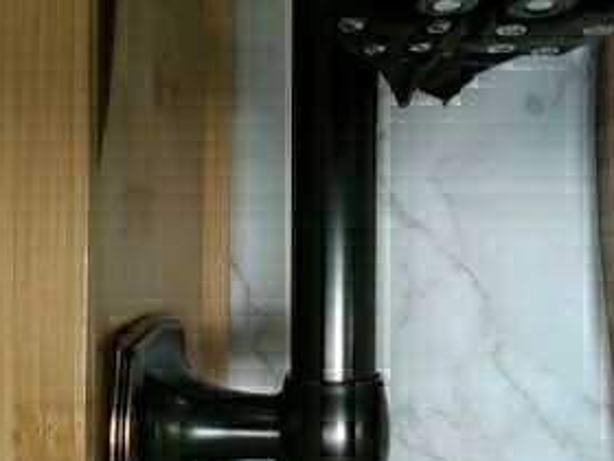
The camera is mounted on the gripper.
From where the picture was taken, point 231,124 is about 24.2 cm away.
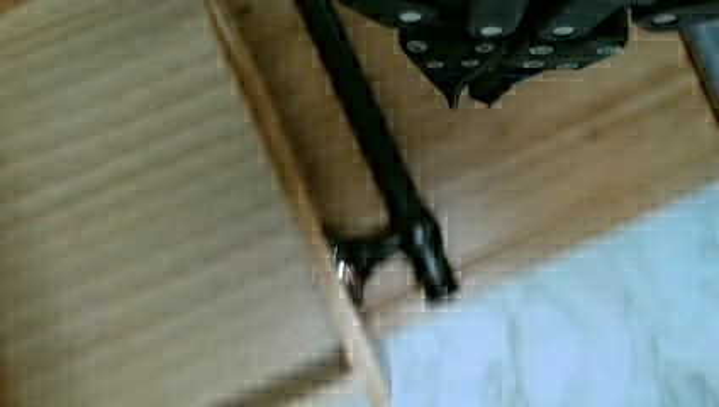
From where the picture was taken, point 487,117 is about 37.8 cm away.
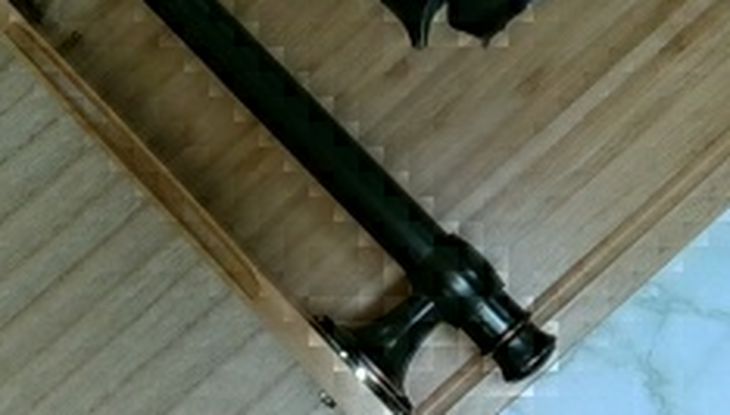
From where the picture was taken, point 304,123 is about 36.9 cm away.
